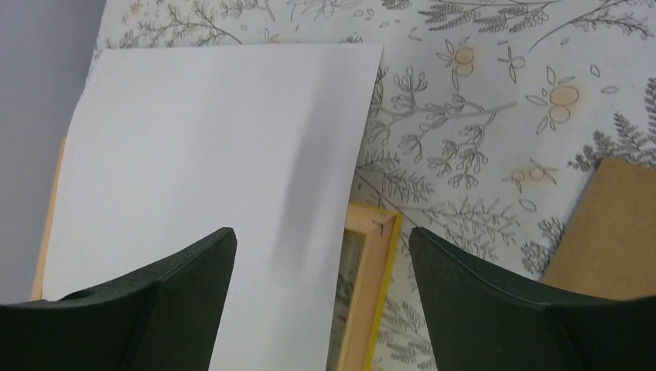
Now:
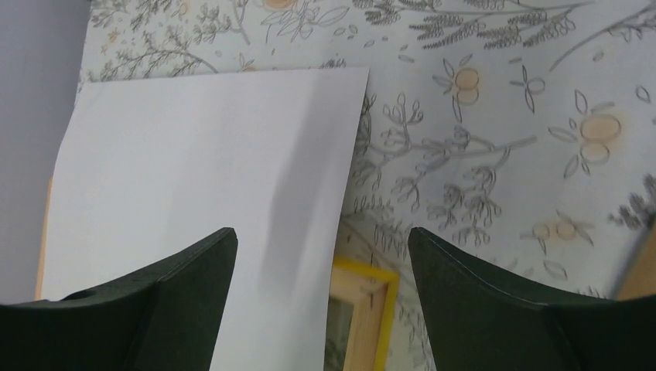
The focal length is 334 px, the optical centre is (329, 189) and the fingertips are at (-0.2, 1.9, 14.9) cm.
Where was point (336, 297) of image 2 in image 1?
[351, 229]
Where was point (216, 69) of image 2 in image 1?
[241, 41]
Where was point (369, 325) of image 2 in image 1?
[378, 251]
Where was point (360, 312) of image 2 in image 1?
[372, 239]
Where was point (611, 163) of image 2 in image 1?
[571, 122]
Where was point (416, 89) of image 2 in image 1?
[422, 63]
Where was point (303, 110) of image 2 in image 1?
[323, 78]
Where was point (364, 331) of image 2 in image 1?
[374, 257]
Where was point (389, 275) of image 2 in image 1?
[395, 213]
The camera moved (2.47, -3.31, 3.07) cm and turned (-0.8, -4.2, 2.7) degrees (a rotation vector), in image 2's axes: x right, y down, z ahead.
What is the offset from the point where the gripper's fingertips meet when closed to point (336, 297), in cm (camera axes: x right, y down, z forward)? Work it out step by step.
Same point in image 1: (351, 229)
Lens distortion: small
Without the rotation = (351, 229) rotated by (0.8, 4.2, -2.7) degrees = (377, 223)
Parallax in y = 223 - 297 = -74 px
Pixels from centre = 223 - 189 = 34 px
Depth = (focal length * move down - pixels from centre * move ahead) / parallax = (334 * (-3.31) - 34 * 3.07) / (-74) = (-1105.54 - 104.38) / (-74) = -1209.92 / (-74) = 16.4 cm
Right of the camera = (x - centre x) * depth / focal length = (336 - 329) * 16.4 / 334 = 0.3 cm
Down from the camera = (y - centre y) * depth / focal length = (297 - 189) * 16.4 / 334 = 5.3 cm
Offset = (right, down, depth) - fingertips = (0.3, 5.3, 16.4) - (-0.2, 1.9, 14.9) = (0.5, 3.4, 1.5) cm
Between the fingers? no
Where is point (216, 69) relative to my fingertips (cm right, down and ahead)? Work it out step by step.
Same point in image 1: (241, 41)
Lens distortion: small
Without the rotation = (241, 41) rotated by (0.8, 4.2, -2.7) degrees = (259, 42)
Parallax in x = 259 - 216 = 43 px
Pixels from centre = 259 - 329 = -70 px
Depth = (focal length * move right - pixels from centre * move ahead) / parallax = (334 * 2.47 - (-70) * 3.07) / 43 = (824.98 - (-214.9)) / 43 = 1039.88 / 43 = 24.2 cm
Right of the camera = (x - centre x) * depth / focal length = (216 - 329) * 24.2 / 334 = -8.2 cm
Down from the camera = (y - centre y) * depth / focal length = (69 - 189) * 24.2 / 334 = -8.7 cm
Offset = (right, down, depth) - fingertips = (-8.2, -8.7, 24.2) - (-0.2, 1.9, 14.9) = (-8.0, -10.6, 9.3) cm
Between the fingers? no
